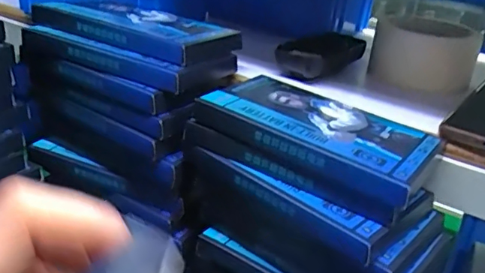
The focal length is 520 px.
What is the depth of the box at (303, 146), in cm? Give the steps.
Opposite edges: (195, 103), (422, 185)
Actual size ≈ 17.9 cm
Apparent size = √((422 - 195)² + (185 - 103)²) = 241 px
Depth = focal length × actual size / apparent size = 520 × 17.9 / 241 = 38.6 cm
